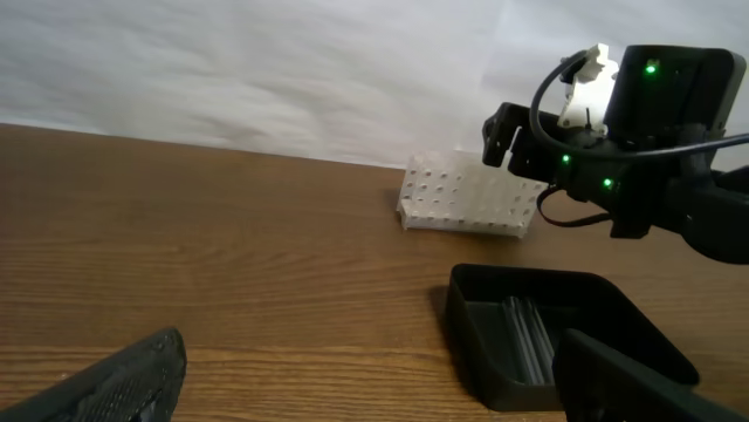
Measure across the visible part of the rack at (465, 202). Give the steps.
Real size ≈ 10.7 cm
Edges: (468, 231), (474, 153)
Apparent size = sqrt((474 - 468)^2 + (231 - 153)^2) = 78 px
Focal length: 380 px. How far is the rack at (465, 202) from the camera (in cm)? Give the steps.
Depth = focal length * real size / apparent size = 380 * 10.7 / 78 = 52.1 cm
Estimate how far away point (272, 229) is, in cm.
44.6
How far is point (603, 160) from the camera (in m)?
0.294
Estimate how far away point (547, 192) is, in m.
0.402
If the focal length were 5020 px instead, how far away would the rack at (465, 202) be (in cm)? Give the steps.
Depth = focal length * real size / apparent size = 5020 * 10.7 / 78 = 688.6 cm
